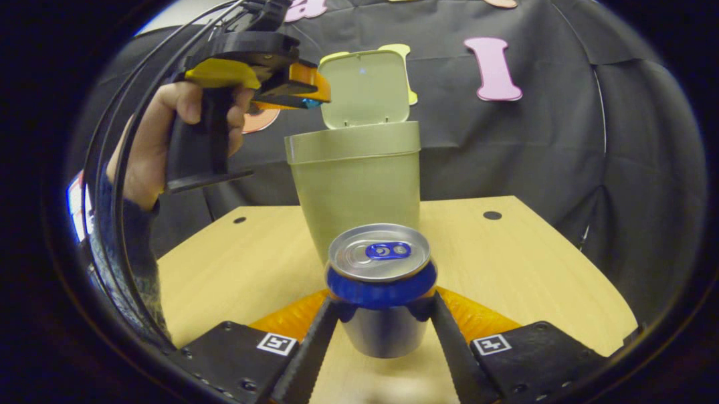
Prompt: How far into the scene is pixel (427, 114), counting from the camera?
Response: ~63.0 centimetres

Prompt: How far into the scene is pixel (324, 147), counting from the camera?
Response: ~28.3 centimetres

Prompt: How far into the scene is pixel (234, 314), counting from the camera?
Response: ~30.2 centimetres

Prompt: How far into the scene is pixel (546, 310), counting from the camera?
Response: ~19.0 centimetres

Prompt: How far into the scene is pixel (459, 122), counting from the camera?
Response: ~59.9 centimetres

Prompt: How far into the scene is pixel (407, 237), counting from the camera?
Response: ~12.8 centimetres

